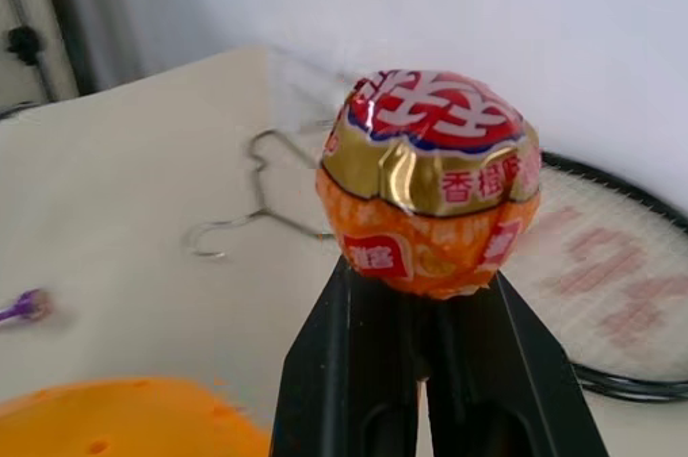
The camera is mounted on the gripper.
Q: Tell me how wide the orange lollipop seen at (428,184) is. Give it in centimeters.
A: 2.8 cm
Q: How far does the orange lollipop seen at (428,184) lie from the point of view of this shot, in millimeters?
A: 61 mm
